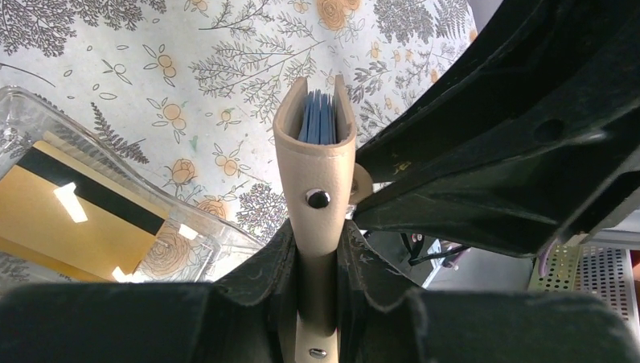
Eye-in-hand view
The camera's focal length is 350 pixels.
(1) Find the depth of the spot at pixel (19, 92). Use cm. Roughly is fine. Tell me briefly.
Solution: I'd say 20 centimeters.
(2) How much is the distance from the spot at pixel (628, 278) to the spot at pixel (497, 81) in cm? Roughly is fine. Tell me briefly.
Solution: 74 centimeters or so.
(3) What's the camera depth reading for the spot at pixel (209, 101) in cm? Roughly is fine. Tell me briefly.
Solution: Its depth is about 27 centimeters.
(4) Please report the distance between the lens and the spot at pixel (412, 63). Use cm. Roughly is fine. Tell me briefly.
Solution: About 47 centimeters.
(5) The spot at pixel (628, 278) — depth in cm? Roughly is fine. Tell me briefly.
Solution: About 63 centimeters.
(6) The spot at pixel (629, 254) is further than the spot at pixel (403, 68) by how much in cm? Roughly is fine. Tell me briefly.
Solution: Something like 21 centimeters.
(7) what depth is the spot at pixel (497, 81) at
Use cm. Roughly is fine. Tell me briefly.
Solution: The camera is 14 centimeters from the spot at pixel (497, 81).
(8) Quick check: how far is the spot at pixel (19, 92) from the spot at pixel (629, 254) in cm? Roughly is fine. Tell me briefly.
Solution: They're about 93 centimeters apart.
